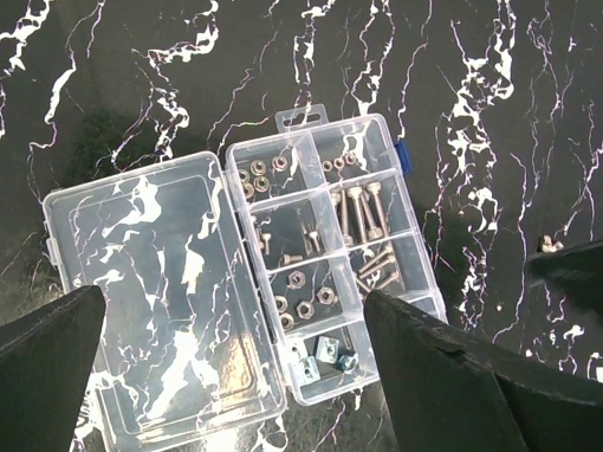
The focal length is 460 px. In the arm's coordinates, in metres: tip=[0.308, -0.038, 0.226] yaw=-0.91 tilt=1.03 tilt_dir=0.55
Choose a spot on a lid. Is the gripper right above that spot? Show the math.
Lid: at (185, 360)
Going straight down, the gripper lands at: (184, 308)
Offset right in the picture ≈ 0.002 m
Offset up in the picture ≈ -0.040 m
Picture right, in the arm's axes = (cos(yaw), sin(yaw)) = (cos(-0.91), sin(-0.91)) = (0.614, -0.790)
Picture up, in the arm's axes = (-sin(yaw), cos(yaw)) = (0.790, 0.614)
Move = offset right × picture right + offset up × picture up = 0.002 × (0.614, -0.790) + (-0.040) × (0.790, 0.614) = (-0.030, -0.026) m
New position = tip + move = (0.308, -0.038) + (-0.030, -0.026) = (0.278, -0.064) m
Length of the move = √((-0.030)² + (-0.026)²) = 0.040 m
Lined up (within 0.02 m)? 0.040 ≥ 0.02, so no
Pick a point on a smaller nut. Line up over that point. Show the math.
Smaller nut: at (258, 167)
Going straight down, the gripper lands at: (184, 308)
Offset right in the picture ≈ 0.057 m
Offset up in the picture ≈ 0.116 m
Picture right, in the arm's axes = (cos(yaw), sin(yaw)) = (cos(-0.91), sin(-0.91)) = (0.614, -0.790)
Picture up, in the arm's axes = (-sin(yaw), cos(yaw)) = (0.790, 0.614)
Move = offset right × picture right + offset up × picture up = 0.057 × (0.614, -0.790) + 0.116 × (0.790, 0.614) = (0.127, 0.026) m
New position = tip + move = (0.308, -0.038) + (0.127, 0.026) = (0.435, -0.012) m
Length of the move = √(0.127² + 0.026²) = 0.130 m
Lined up before moving (within 0.02 m)? 0.130 ≥ 0.02, so no
